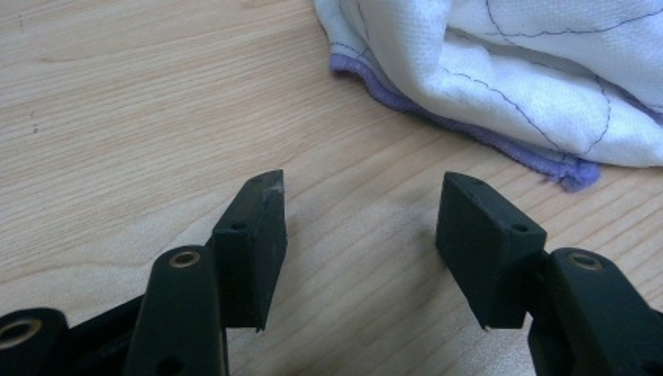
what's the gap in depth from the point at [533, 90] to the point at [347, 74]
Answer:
4.0 centimetres
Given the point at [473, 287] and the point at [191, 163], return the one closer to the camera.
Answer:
the point at [473, 287]
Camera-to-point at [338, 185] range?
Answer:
11.7 centimetres
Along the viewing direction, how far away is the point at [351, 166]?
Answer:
12.1 centimetres
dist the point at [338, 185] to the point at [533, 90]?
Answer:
6.8 centimetres
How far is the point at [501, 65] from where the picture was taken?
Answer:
11.0 centimetres
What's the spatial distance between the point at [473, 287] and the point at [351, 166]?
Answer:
6.0 centimetres
